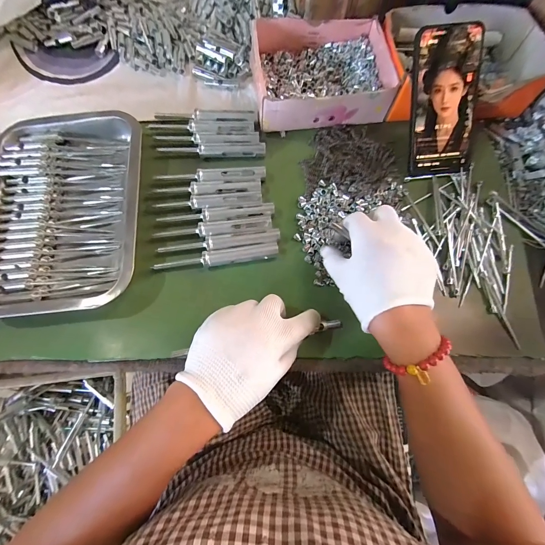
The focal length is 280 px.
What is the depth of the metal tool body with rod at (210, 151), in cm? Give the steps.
Opposite edges: (157, 151), (265, 149)
True size across the line of sight: about 14.6 cm
Apparent size = sqrt((265 - 157)^2 + (151 - 149)^2) = 108 px
Distance from the camera = focal length * true size / apparent size = 280 * 14.6 / 108 = 37.9 cm
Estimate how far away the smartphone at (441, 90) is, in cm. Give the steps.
Opposite edges: (451, 23), (439, 175)
True size across the line of sight: about 18.6 cm
Apparent size = sqrt((451 - 439)^2 + (175 - 23)^2) = 152 px
Distance from the camera = focal length * true size / apparent size = 280 * 18.6 / 152 = 34.3 cm
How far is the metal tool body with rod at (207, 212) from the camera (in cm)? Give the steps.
Opposite edges: (155, 220), (274, 208)
True size across the line of sight: about 14.9 cm
Apparent size = sqrt((274 - 155)^2 + (220 - 208)^2) = 120 px
Distance from the camera = focal length * true size / apparent size = 280 * 14.9 / 120 = 34.8 cm
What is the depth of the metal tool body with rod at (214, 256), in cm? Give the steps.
Opposite edges: (151, 267), (278, 250)
True size across the line of sight: about 14.9 cm
Apparent size = sqrt((278 - 151)^2 + (267 - 250)^2) = 128 px
Distance from the camera = focal length * true size / apparent size = 280 * 14.9 / 128 = 32.6 cm
